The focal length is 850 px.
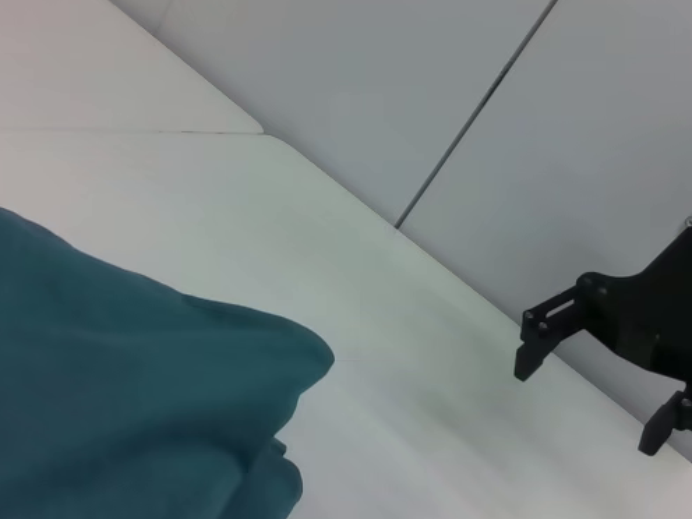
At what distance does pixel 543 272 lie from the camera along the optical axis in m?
0.861

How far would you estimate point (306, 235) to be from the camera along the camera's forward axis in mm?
748

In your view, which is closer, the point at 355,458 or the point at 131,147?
the point at 355,458

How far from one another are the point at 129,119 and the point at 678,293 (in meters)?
0.472

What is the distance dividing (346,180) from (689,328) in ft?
1.653

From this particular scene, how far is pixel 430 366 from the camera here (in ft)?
2.184

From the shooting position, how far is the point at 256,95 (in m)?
0.972

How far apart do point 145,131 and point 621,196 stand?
443mm

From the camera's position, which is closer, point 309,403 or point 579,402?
point 309,403

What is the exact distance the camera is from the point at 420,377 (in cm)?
63.8

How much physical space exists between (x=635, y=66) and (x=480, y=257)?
0.768 ft

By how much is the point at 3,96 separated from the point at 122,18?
0.401m

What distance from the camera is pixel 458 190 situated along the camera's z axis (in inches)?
34.78

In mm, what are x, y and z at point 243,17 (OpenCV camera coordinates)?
(-115, -272, 963)

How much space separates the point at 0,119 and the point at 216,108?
1.099 feet

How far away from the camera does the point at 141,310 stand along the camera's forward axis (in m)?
0.482

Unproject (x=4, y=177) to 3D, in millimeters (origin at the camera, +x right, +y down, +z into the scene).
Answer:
(-214, -51, 534)

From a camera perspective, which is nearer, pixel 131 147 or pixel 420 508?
pixel 420 508

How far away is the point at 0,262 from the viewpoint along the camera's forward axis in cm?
45.3

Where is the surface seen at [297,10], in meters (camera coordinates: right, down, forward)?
(-0.052, -0.270, 0.930)

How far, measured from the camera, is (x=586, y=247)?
32.98 inches
